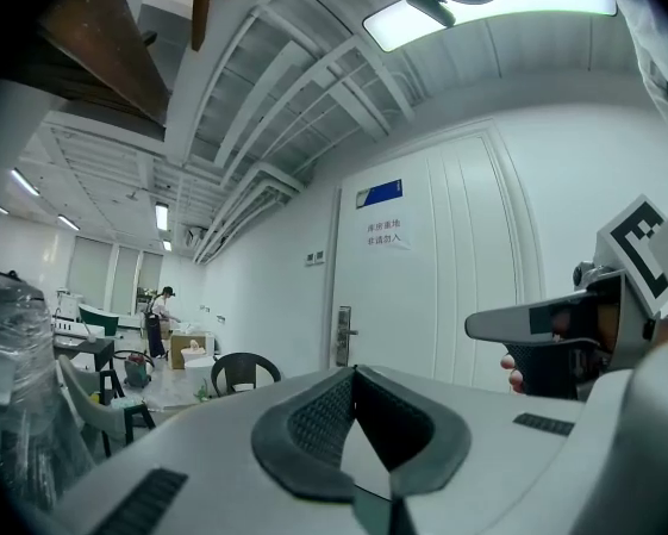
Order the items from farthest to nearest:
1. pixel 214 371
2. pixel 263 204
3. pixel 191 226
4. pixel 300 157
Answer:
pixel 191 226, pixel 263 204, pixel 300 157, pixel 214 371

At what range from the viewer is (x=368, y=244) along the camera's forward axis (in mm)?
964

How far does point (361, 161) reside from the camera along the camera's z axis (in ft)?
4.08

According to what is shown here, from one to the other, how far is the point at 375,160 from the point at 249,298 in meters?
2.00

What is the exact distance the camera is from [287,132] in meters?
1.30

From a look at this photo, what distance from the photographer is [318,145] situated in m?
1.56

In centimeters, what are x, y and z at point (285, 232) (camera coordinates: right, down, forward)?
(-49.0, -34.8, 178.2)

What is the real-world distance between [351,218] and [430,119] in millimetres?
853

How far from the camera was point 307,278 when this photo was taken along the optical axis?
54.17 inches

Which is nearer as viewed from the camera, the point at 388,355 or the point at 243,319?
the point at 388,355

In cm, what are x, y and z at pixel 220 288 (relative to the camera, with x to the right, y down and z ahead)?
(-221.6, 39.2, 323.9)

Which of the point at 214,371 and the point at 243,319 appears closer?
the point at 214,371

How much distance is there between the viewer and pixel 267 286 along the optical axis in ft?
6.00

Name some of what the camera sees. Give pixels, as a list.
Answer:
- person (157,315)

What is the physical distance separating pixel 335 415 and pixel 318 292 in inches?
47.05

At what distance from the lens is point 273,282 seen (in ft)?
5.74

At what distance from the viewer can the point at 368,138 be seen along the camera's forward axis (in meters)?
1.25

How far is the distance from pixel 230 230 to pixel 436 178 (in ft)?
10.61
